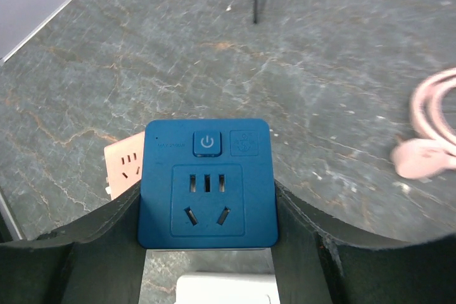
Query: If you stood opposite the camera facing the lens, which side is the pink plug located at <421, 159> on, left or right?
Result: Left
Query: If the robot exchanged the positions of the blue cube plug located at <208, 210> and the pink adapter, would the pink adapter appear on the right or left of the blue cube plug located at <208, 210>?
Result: Left
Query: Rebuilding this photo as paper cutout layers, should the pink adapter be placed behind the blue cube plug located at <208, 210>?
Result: Yes
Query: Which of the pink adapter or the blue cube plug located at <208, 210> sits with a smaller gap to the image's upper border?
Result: The pink adapter
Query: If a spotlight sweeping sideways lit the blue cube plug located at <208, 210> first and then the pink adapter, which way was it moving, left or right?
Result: Right
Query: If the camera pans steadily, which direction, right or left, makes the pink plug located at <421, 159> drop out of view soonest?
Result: Left
